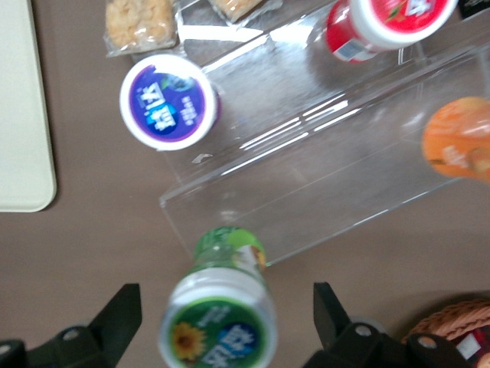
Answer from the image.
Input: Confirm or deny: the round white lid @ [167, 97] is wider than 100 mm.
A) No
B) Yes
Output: A
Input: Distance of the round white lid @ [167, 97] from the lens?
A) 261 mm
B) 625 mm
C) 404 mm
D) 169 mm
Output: D
